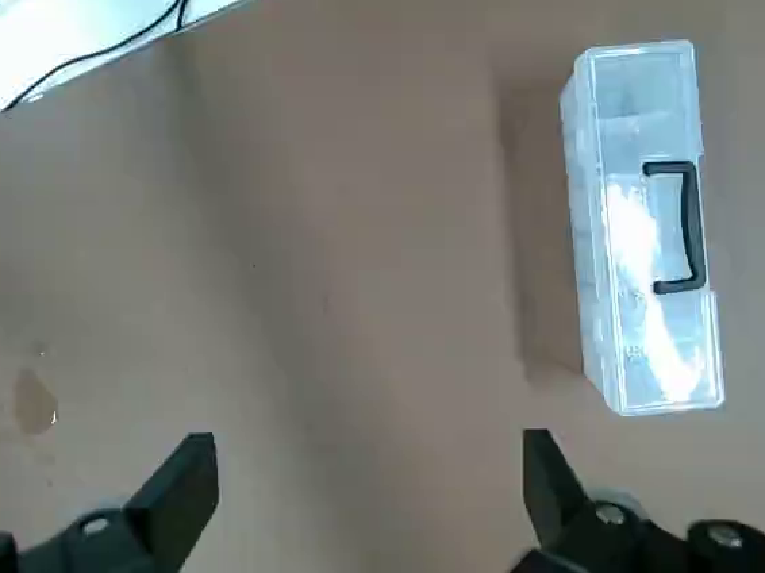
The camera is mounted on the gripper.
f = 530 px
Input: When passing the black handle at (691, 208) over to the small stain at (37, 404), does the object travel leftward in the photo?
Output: Yes
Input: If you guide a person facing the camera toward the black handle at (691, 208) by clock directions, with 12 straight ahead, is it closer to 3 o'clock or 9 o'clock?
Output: 9 o'clock
